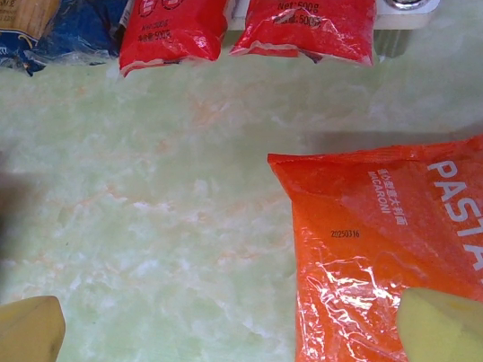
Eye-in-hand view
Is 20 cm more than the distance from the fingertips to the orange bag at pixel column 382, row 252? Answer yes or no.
Yes.

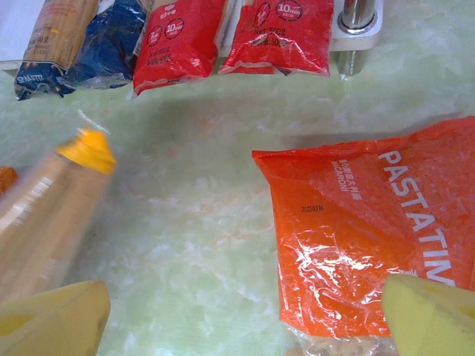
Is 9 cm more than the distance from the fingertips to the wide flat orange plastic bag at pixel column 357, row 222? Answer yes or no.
No.

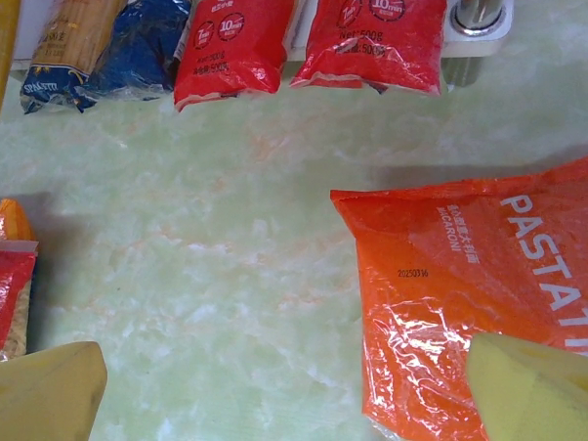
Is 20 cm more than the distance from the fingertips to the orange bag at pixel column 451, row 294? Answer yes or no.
Yes.

